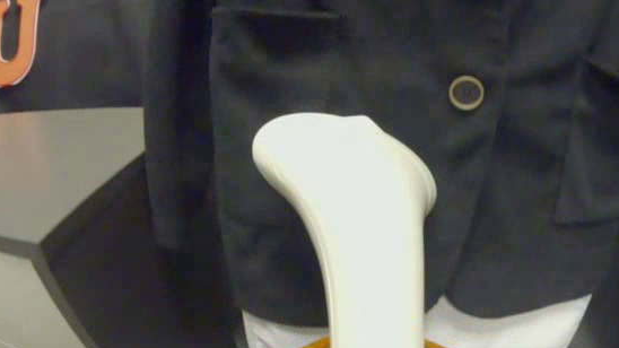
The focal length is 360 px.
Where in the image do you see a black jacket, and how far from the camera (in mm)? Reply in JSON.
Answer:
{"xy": [376, 42], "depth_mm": 198}

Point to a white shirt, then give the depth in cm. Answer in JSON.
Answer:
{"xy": [522, 341], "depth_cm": 25.5}

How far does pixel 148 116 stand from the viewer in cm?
24.2

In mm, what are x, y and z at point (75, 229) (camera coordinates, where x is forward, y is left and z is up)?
(191, 151, -36)

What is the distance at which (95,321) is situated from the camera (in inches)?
7.72

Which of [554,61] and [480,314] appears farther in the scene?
[480,314]

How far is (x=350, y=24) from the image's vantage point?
7.67 inches

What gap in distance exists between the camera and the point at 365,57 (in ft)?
0.661

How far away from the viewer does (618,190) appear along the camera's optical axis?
219 mm

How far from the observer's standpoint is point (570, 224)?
0.227 meters

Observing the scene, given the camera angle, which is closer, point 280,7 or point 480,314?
point 280,7

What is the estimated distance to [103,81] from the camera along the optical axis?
69.1cm

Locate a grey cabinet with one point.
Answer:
[1,235]

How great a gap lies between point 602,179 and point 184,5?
346 mm

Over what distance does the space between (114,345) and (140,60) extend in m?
0.657

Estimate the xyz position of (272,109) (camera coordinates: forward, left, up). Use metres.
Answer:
(0.211, 0.023, 0.044)

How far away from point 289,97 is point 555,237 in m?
0.228

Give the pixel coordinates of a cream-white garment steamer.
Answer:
(364,258)

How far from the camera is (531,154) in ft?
0.701

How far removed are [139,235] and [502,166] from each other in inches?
10.98
